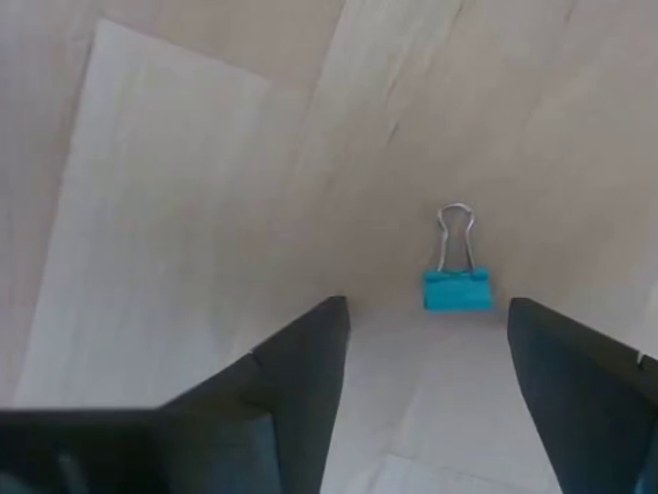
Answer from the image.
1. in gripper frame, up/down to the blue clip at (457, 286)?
Up: 0.9 centimetres.
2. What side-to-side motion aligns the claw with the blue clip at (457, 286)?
Right: 0.9 centimetres.
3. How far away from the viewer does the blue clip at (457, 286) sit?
10.5 centimetres.
